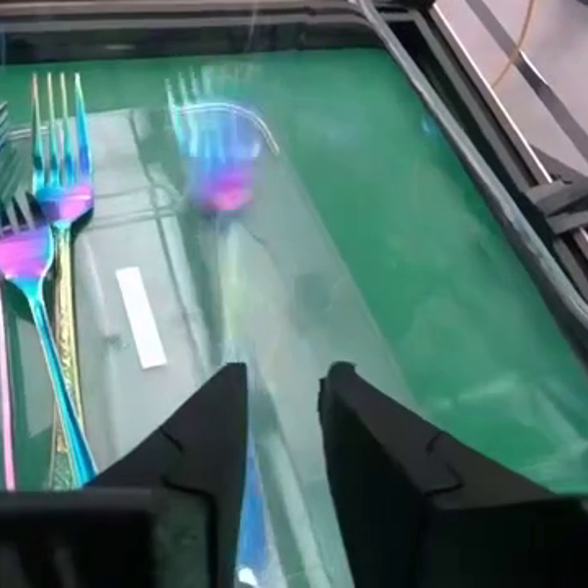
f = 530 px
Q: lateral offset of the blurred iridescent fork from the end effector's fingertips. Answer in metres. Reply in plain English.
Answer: Lining my fingers up with the blurred iridescent fork takes a sideways move of 0.015 meters to the left.
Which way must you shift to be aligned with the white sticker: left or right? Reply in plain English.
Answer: To center on the white sticker, the arm must translate left.
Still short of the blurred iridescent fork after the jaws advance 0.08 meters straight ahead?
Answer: Yes.
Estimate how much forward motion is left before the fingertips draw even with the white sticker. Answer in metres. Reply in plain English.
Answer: The gripper's remaining advance to be level with the white sticker is 0.094 meters.
